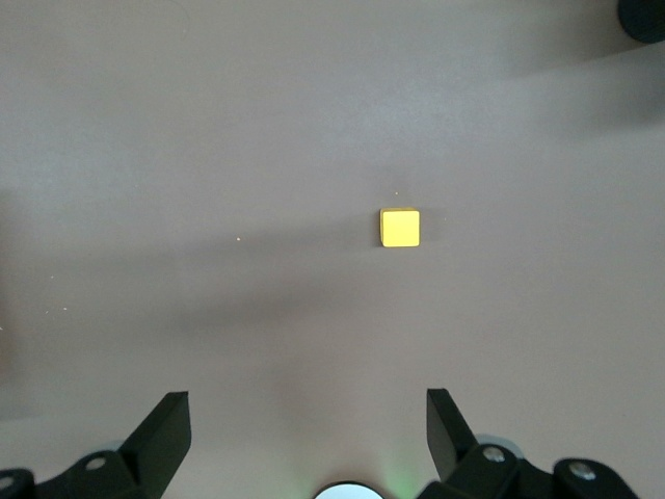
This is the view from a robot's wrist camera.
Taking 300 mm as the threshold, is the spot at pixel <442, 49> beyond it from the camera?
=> yes
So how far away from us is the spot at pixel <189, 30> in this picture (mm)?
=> 551 mm
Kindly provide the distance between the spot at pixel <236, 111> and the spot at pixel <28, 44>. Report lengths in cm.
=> 30.5 cm
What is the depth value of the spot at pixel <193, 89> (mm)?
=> 568 mm
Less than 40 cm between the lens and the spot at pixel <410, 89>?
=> no
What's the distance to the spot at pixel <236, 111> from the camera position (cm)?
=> 57.2 cm
